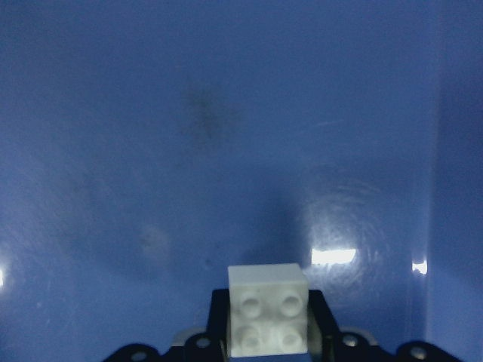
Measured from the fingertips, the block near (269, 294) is 0.9 in away.
